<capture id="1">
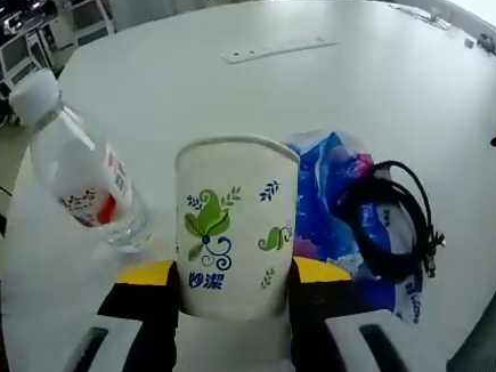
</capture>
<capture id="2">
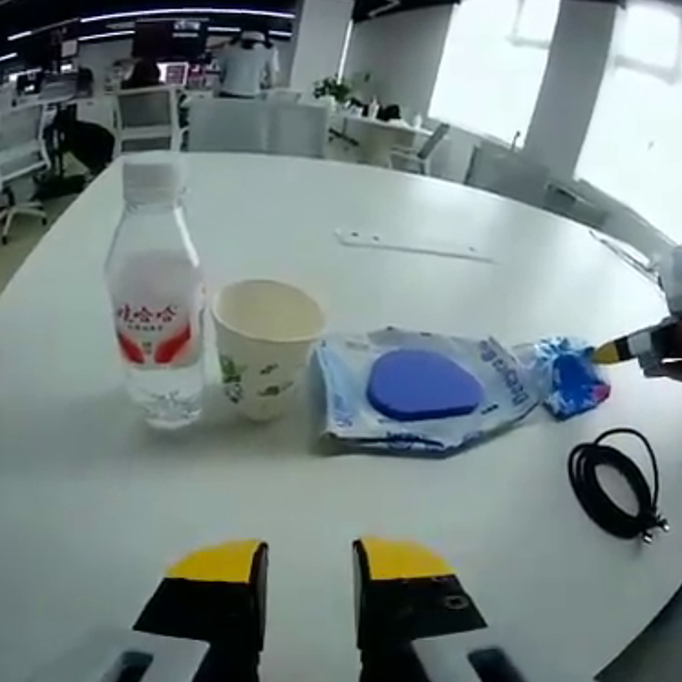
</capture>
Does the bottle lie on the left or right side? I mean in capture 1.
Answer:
left
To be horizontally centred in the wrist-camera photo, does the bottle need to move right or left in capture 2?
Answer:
right
